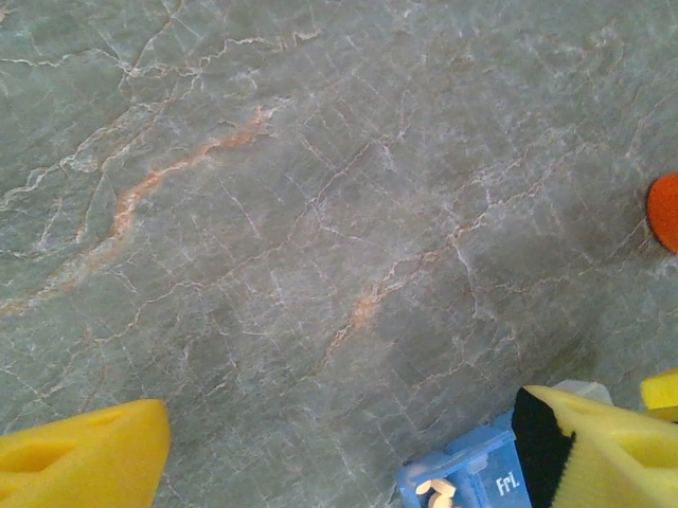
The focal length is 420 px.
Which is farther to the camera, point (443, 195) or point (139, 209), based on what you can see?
point (443, 195)

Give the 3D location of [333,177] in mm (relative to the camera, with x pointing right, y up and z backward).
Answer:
(0, 38, -204)

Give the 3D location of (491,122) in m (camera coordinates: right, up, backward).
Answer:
(0.090, 0.076, -0.237)

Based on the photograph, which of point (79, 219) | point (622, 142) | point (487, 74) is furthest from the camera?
point (622, 142)

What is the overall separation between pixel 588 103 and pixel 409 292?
0.583ft

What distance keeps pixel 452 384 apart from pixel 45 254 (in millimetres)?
190

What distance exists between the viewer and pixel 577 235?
24.3 cm

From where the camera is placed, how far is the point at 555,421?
7.8 cm

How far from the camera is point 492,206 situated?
22.8 centimetres

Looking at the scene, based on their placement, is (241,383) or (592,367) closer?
(241,383)

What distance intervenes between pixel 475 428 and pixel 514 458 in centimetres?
2.5

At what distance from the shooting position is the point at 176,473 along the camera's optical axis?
16.6 centimetres

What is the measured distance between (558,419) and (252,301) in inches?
5.24

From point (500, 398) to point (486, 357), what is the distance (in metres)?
0.022

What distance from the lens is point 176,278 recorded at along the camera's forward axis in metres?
0.177

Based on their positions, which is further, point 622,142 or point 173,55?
point 622,142

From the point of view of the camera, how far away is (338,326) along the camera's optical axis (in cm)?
19.4

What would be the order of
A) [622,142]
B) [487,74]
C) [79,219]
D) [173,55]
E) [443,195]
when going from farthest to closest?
[622,142] → [487,74] → [443,195] → [173,55] → [79,219]

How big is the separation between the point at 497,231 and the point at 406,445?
0.397 ft

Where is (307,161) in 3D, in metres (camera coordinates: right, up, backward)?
(-0.013, 0.045, -0.201)

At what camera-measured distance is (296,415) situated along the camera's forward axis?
0.183m

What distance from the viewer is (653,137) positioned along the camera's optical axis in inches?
10.80

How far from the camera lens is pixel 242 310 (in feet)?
0.599
